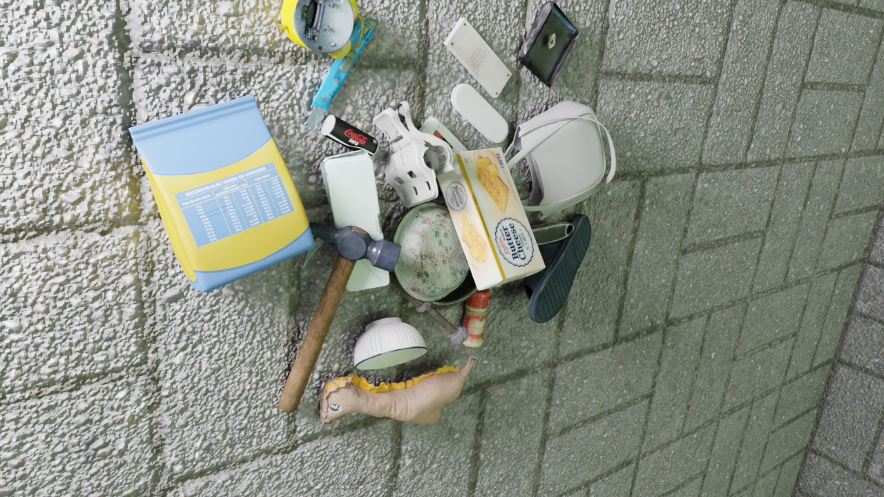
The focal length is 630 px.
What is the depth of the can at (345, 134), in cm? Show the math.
Opposite edges: (322, 121), (376, 150)
Physical span ≈ 8.7 cm
Span in pixels = √((376 − 322)² + (150 − 121)²) = 61 px
Depth = focal length × physical span ÷ span in pixels = 630 × 8.7 ÷ 61 = 89.9 cm
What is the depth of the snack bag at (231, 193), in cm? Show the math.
Opposite edges: (193, 110), (254, 273)
Physical span ≈ 21.5 cm
Span in pixels = √((254 − 193)² + (273 − 110)²) = 174 px
Depth = focal length × physical span ÷ span in pixels = 630 × 21.5 ÷ 174 = 77.8 cm
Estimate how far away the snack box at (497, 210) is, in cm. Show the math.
Opposite edges: (463, 151), (512, 280)
Physical span ≈ 21.4 cm
Span in pixels = √((512 − 463)² + (280 − 151)²) = 138 px
Depth = focal length × physical span ÷ span in pixels = 630 × 21.4 ÷ 138 = 97.7 cm
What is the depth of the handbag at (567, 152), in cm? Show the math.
Opposite edges: (509, 166), (600, 121)
Physical span ≈ 17.9 cm
Span in pixels = √((600 − 509)² + (166 − 121)²) = 102 px
Depth = focal length × physical span ÷ span in pixels = 630 × 17.9 ÷ 102 = 110.6 cm
